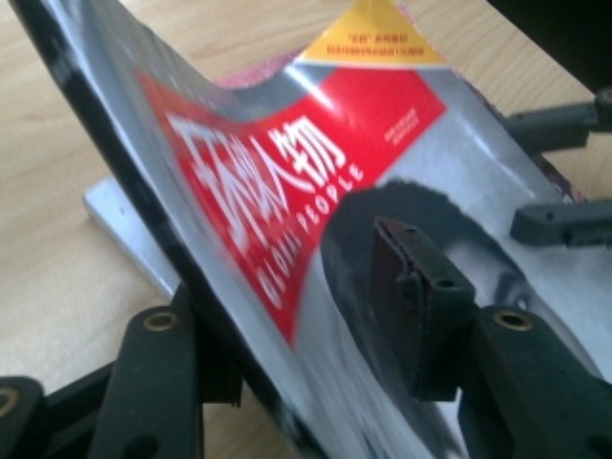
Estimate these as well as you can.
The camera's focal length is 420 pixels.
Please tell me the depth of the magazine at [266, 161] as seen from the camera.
6.1 in.
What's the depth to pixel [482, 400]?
2.8 in.
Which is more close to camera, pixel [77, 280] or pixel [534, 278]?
Pixel [77, 280].
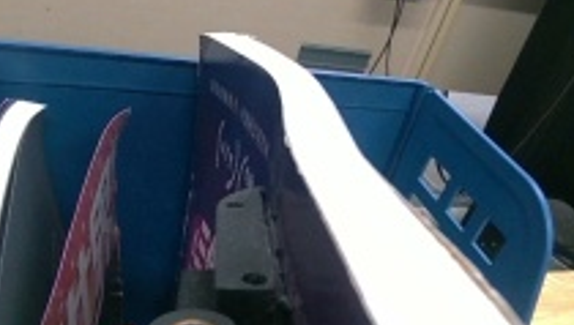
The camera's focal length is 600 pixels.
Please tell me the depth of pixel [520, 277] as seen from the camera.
7.7 in.
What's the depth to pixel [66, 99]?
7.6 in.
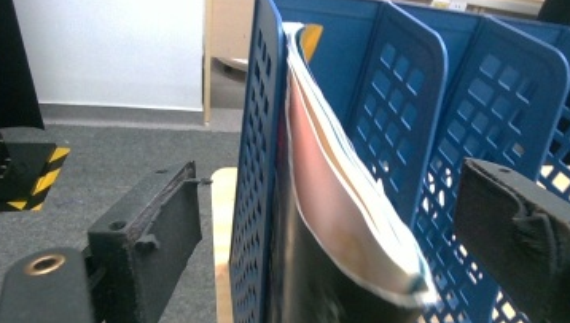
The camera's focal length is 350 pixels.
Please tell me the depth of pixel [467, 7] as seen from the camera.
59.4 in.
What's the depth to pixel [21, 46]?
41.4 in.
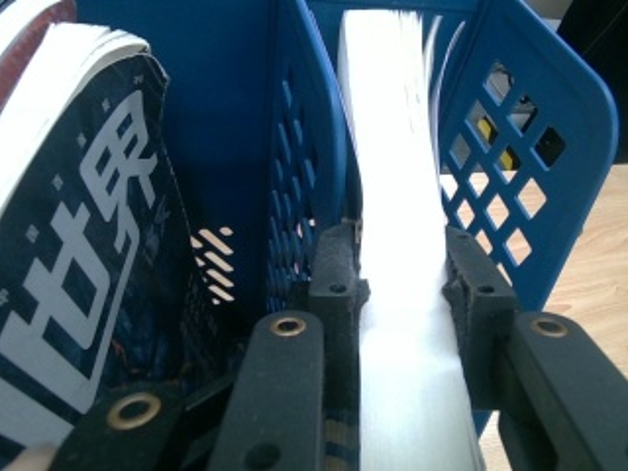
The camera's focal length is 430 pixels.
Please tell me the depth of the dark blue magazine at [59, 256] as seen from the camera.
3.8 in.
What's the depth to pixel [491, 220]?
6.8 in.
